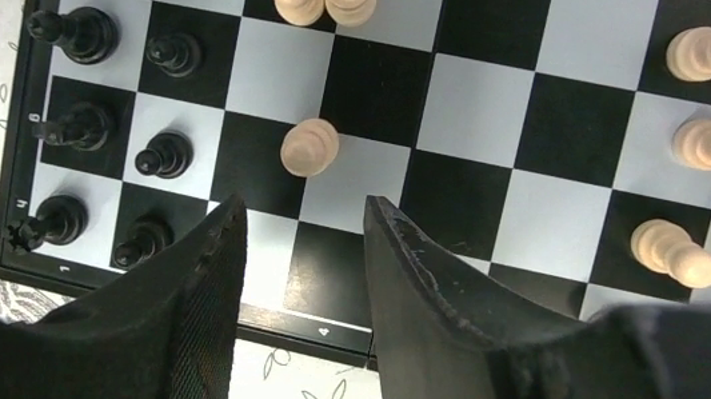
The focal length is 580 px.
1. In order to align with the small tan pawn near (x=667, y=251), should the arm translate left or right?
Right.
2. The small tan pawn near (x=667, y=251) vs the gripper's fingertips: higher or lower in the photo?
Lower.
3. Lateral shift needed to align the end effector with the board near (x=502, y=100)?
62 mm right.
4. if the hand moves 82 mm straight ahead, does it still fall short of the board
No.
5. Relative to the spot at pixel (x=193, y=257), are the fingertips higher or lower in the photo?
Higher.
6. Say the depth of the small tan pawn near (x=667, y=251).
164 mm.
